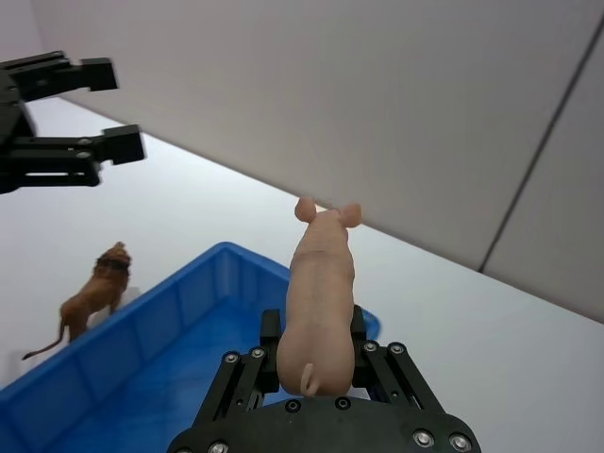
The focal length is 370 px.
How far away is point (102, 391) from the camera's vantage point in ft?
0.972

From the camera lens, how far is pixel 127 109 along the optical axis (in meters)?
0.756

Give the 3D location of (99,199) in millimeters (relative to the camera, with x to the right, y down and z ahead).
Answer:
(-296, -41, 546)

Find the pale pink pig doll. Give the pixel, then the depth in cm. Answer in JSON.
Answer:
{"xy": [321, 274], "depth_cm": 15.8}

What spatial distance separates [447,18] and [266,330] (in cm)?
39.1

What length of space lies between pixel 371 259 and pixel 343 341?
35.7cm

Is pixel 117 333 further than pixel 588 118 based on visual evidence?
No

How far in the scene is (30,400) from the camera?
0.801 ft

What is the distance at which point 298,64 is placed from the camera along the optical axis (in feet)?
1.661

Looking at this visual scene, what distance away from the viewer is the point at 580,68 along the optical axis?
34.9cm

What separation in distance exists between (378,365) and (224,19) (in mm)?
550

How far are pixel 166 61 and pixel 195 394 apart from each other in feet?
1.811

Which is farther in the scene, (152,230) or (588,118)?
(152,230)

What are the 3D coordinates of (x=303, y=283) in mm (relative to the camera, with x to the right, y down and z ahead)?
(1, 24, 157)

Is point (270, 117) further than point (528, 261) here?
Yes

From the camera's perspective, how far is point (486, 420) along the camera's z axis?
0.323m

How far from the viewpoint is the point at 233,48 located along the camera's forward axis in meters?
0.550

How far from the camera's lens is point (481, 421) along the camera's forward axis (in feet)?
1.055
